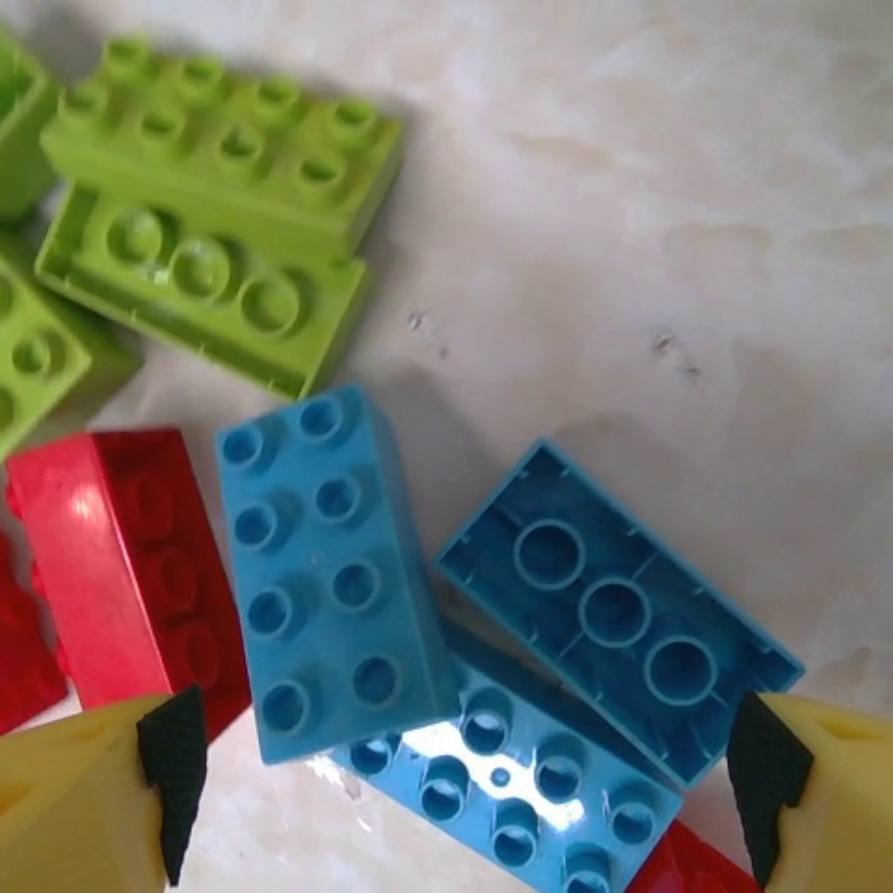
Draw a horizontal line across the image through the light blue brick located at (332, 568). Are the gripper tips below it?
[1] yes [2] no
1

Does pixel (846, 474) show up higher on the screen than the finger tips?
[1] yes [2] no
1

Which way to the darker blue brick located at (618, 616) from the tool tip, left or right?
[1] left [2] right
2

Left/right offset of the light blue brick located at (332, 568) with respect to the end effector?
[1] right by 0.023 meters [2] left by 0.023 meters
2

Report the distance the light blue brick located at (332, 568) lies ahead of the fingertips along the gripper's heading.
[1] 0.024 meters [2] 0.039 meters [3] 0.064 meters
2

